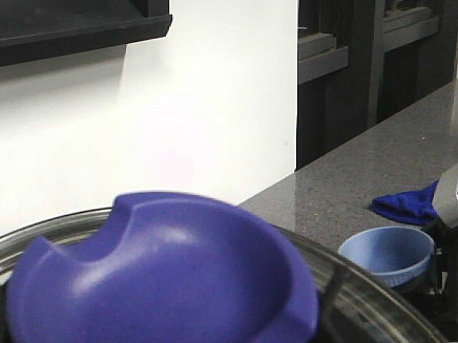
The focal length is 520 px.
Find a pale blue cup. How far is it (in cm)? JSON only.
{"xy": [395, 253], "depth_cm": 47.7}
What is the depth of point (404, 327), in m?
0.160
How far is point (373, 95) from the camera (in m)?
1.724
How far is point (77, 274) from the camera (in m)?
0.105
